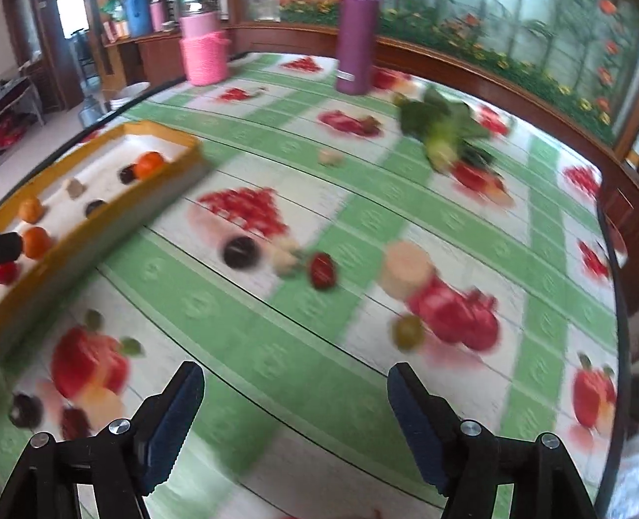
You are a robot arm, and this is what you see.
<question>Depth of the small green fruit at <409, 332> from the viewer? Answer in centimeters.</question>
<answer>~18.4 centimeters</answer>
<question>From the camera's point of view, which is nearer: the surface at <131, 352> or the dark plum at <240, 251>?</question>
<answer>The surface at <131, 352></answer>
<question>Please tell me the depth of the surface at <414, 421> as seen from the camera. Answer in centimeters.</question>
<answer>~8.2 centimeters</answer>
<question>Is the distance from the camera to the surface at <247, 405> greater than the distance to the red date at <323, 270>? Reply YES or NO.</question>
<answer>NO</answer>
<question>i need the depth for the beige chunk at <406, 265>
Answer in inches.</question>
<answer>~8.0 inches</answer>
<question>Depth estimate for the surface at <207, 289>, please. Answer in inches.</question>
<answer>~8.3 inches</answer>
